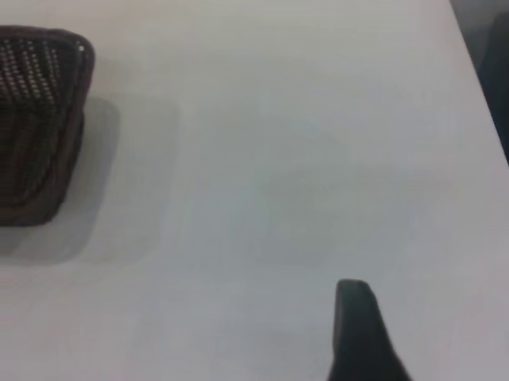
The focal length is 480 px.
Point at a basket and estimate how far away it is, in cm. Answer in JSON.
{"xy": [46, 63], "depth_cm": 46.9}
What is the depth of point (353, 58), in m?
0.592
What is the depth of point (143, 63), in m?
0.574
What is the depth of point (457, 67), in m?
0.591
